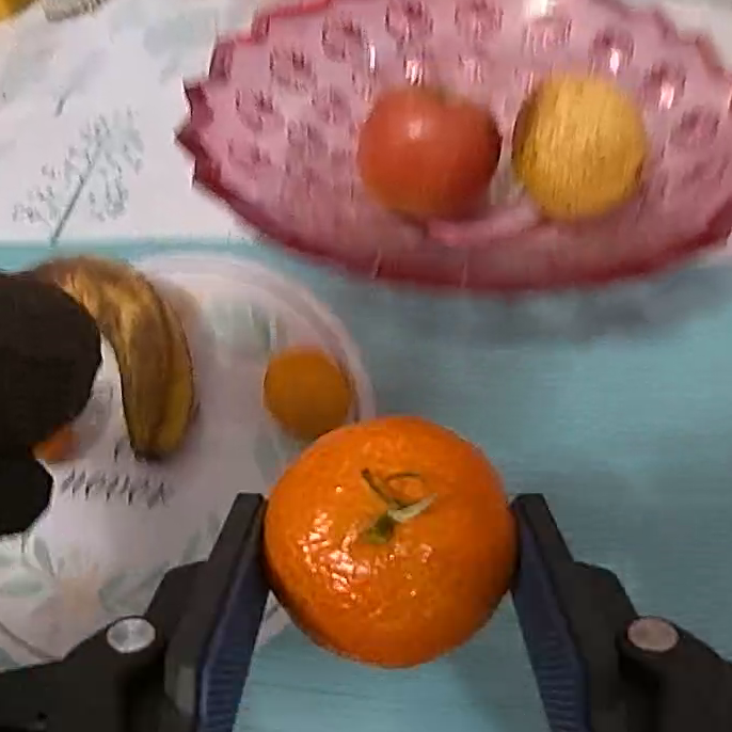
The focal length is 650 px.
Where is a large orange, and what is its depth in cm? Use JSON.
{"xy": [388, 537], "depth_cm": 9.4}
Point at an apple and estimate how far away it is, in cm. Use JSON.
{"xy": [425, 146], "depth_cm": 27.5}
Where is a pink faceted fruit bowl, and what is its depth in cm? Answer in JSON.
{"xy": [282, 104], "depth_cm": 32.8}
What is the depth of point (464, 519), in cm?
9.9
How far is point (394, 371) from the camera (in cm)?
27.0
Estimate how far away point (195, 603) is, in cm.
8.6
